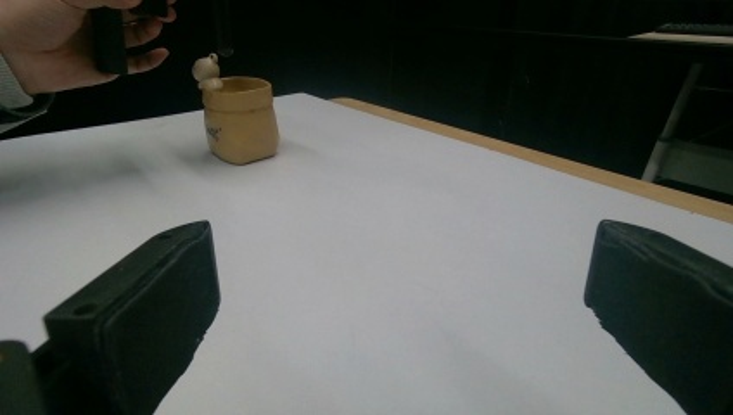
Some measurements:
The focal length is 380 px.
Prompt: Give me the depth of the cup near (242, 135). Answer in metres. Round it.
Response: The camera is 0.39m from the cup near (242, 135).

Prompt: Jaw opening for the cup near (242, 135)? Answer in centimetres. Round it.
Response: Looks like 7cm.

